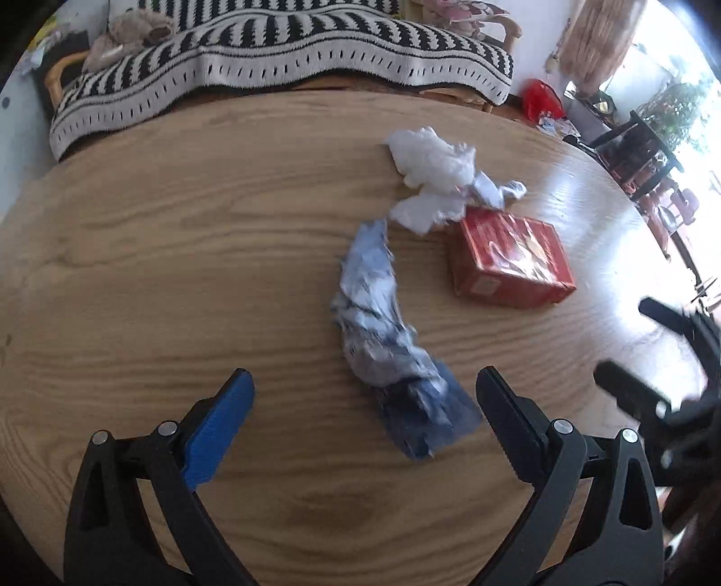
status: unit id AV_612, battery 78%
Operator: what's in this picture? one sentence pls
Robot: A gripper's black fingers reach over a wooden table holding a few small items, with a room behind it.
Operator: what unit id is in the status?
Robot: The unit id is AV_612.
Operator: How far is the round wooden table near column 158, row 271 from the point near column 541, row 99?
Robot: 237.4 centimetres.
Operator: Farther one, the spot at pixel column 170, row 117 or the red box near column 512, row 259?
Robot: The spot at pixel column 170, row 117.
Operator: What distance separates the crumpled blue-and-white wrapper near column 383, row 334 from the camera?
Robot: 10.7 centimetres.
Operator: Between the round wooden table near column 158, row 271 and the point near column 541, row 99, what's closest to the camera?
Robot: The round wooden table.
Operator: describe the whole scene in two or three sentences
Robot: Several small items, including a crumpled wrapper, some white crumpled paper and a shiny red box, sit on a wood-grain table. Black gripper fingers come in from the bottom, one with a blue pad. Behind the table is a seat draped in a black-and-white patterned cover, with bright light coming in at the upper right.
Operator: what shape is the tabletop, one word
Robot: Round
